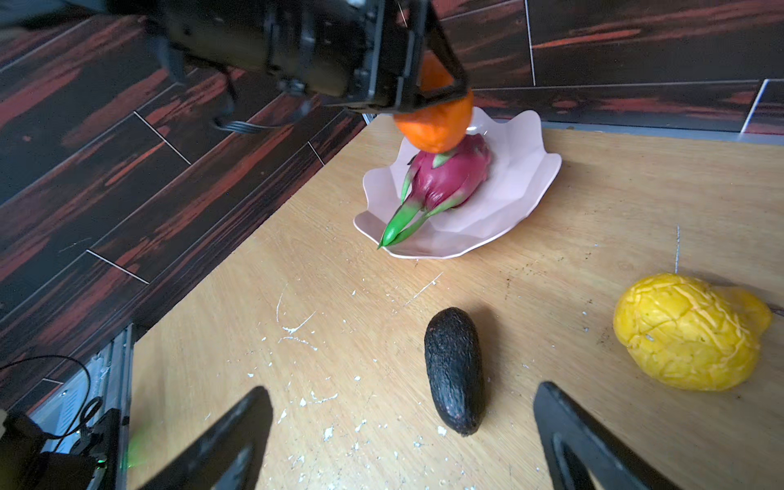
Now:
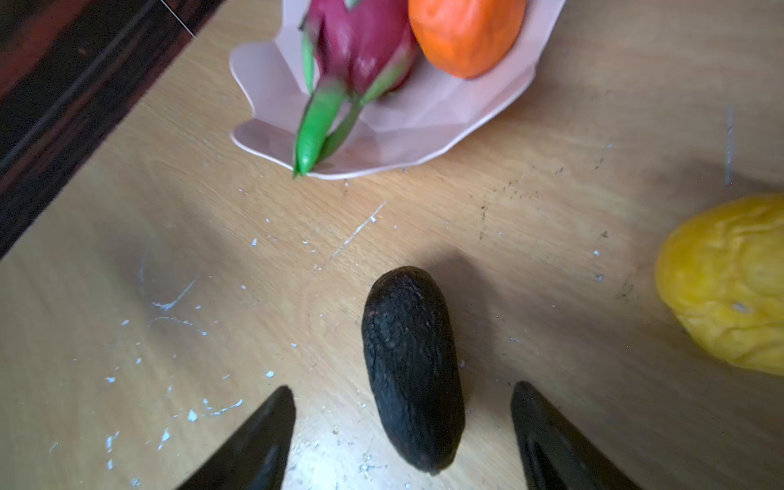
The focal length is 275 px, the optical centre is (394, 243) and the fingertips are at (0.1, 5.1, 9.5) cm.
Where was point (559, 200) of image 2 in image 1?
[560, 278]
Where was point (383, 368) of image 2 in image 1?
[436, 360]
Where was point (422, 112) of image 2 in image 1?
[470, 221]
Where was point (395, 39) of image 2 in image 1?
[456, 186]
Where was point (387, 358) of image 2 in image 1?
[439, 354]
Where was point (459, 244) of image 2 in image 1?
[491, 302]
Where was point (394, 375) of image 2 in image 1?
[443, 365]
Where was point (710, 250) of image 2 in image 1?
[627, 303]
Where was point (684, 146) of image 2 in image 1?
[646, 248]
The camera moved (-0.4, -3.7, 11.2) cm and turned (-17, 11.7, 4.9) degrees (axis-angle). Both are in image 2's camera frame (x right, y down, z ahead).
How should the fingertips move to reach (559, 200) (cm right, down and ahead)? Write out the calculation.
Same point in image 1: (560, 278)
Lens distortion: small
Without the rotation = (560, 278) rotated by (17, -11.7, -4.9) degrees = (491, 185)
Disparity in x = 491 - 559 = -68 px
Pixels from centre = 491 - 394 = 97 px
Depth = (focal length * move right - pixels from centre * move ahead) / disparity = (275 * (-0.4) - 97 * 11.2) / (-68) = (-110 - 1086.4) / (-68) = -1196.4 / (-68) = 17.6 cm
Right of the camera: about 10.6 cm
Down from the camera: about -2.5 cm
Offset = (right, down, depth) - fingertips = (10.6, -2.5, 17.6) - (0.1, 5.1, 9.5) = (10.5, -7.6, 8.1) cm
Would closing now pinch that exact spot? no
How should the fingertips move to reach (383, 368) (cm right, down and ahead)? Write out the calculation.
Same point in image 1: (436, 360)
Lens distortion: small
Without the rotation = (436, 360) rotated by (17, -11.7, -4.9) degrees = (384, 270)
Disparity in y = 270 - 368 = -98 px
Pixels from centre = 270 - 243 = 27 px
Depth = (focal length * move down - pixels from centre * move ahead) / disparity = (275 * (-3.7) - 27 * 11.2) / (-98) = (-1017.5 - 302.4) / (-98) = -1319.9 / (-98) = 13.5 cm
Right of the camera: about -0.5 cm
Down from the camera: about 5.7 cm
Offset = (right, down, depth) - fingertips = (-0.5, 5.7, 13.5) - (0.1, 5.1, 9.5) = (-0.6, 0.6, 4.0) cm
Would closing now pinch that exact spot? no
